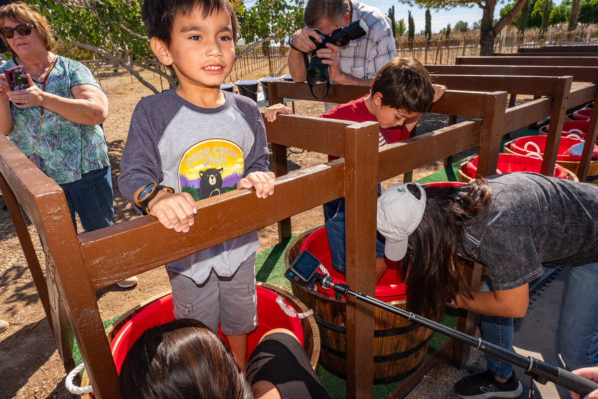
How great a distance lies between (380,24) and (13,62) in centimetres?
258

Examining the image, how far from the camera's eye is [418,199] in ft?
5.10

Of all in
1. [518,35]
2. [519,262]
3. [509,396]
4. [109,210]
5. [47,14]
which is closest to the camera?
[519,262]

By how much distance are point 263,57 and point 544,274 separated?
23.3 meters

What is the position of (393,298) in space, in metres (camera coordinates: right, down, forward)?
(0.50, 0.52, 2.04)

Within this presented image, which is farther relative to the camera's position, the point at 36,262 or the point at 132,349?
the point at 36,262

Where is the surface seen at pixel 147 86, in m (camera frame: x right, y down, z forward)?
(-2.61, -1.95, 6.66)

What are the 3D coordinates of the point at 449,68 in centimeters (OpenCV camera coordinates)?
(154, -135, 397)

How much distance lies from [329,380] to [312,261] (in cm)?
128

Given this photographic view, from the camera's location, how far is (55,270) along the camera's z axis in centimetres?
86

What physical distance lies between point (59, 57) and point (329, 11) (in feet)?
5.84

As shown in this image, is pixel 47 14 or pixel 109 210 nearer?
pixel 109 210

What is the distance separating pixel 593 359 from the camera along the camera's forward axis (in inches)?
75.3

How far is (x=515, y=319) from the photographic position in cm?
279

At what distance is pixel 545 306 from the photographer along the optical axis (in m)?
2.91

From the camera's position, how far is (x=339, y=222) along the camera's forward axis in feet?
7.54

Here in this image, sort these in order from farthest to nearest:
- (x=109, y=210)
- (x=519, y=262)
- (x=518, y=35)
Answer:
(x=518, y=35) → (x=109, y=210) → (x=519, y=262)

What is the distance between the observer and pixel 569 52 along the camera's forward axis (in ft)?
25.3

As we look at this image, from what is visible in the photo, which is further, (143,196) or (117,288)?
(117,288)

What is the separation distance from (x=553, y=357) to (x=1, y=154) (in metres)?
3.08

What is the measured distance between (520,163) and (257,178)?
11.6 ft

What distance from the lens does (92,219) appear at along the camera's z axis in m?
2.61

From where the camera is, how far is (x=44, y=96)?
2084mm
